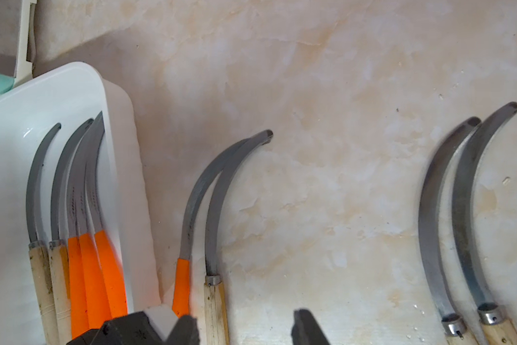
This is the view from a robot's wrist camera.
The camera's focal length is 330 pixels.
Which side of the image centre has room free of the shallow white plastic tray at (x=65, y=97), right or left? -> Right
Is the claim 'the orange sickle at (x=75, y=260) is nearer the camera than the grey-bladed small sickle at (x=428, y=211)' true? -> No
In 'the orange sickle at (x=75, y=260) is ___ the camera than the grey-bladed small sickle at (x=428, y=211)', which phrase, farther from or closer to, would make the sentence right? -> Farther from
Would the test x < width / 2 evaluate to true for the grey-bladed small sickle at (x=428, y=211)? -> No
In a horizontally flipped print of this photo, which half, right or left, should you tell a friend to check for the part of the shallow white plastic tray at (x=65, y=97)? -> Right
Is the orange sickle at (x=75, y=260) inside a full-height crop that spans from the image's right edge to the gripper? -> No
